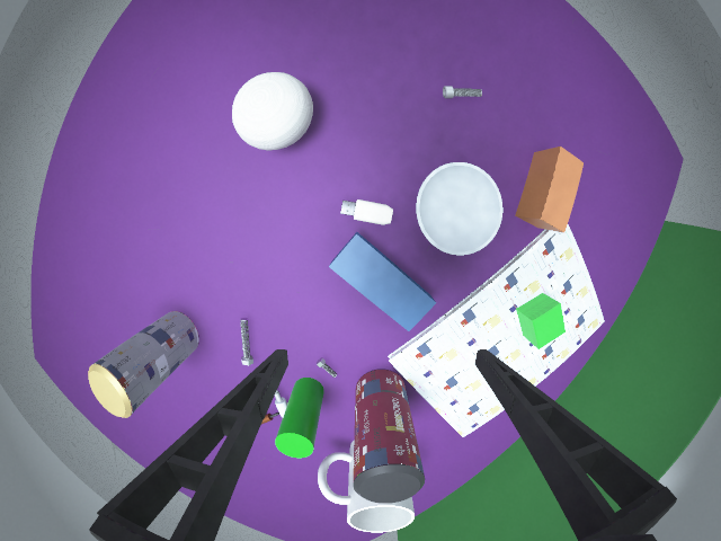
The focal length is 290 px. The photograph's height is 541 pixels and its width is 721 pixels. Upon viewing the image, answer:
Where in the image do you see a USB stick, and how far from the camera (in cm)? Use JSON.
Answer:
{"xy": [367, 211], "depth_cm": 24.2}

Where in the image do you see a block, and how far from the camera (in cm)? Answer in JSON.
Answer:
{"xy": [382, 282], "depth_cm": 24.3}

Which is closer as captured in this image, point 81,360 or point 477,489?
point 81,360

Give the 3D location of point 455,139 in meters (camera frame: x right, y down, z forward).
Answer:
(0.088, -0.121, 0.235)

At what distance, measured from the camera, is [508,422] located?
0.311 meters

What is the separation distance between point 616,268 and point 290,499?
0.591 m

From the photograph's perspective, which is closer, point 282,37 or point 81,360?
point 282,37

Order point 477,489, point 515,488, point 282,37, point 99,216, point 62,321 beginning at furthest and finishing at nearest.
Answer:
point 477,489 → point 515,488 → point 62,321 → point 99,216 → point 282,37

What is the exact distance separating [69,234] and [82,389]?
298 millimetres

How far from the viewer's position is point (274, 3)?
19.8 centimetres

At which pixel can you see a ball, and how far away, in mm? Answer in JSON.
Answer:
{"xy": [272, 111], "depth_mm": 172}

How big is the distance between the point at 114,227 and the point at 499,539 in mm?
826

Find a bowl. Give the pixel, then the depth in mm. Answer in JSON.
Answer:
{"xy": [459, 209], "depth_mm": 246}

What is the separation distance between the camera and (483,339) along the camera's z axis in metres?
0.270

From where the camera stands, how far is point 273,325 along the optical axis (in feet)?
0.909

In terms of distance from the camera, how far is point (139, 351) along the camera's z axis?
0.188 metres

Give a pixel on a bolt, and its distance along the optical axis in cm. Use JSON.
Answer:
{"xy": [326, 367], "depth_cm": 28.0}

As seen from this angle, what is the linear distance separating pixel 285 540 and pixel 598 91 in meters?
0.932

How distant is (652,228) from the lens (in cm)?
24.9

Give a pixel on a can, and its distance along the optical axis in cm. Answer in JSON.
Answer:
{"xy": [384, 441], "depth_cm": 18.4}

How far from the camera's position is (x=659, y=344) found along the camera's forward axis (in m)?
0.302

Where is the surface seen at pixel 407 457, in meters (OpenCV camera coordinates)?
(0.033, 0.132, 0.170)

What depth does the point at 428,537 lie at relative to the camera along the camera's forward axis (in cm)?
47.6
